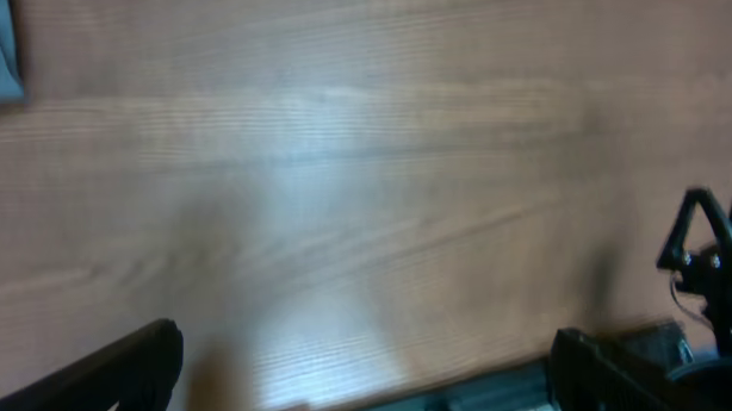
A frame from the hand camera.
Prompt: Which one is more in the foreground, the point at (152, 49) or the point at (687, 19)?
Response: the point at (152, 49)

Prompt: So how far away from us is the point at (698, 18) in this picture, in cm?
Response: roughly 58.9 cm

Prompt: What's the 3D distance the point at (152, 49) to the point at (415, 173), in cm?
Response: roughly 30.7 cm

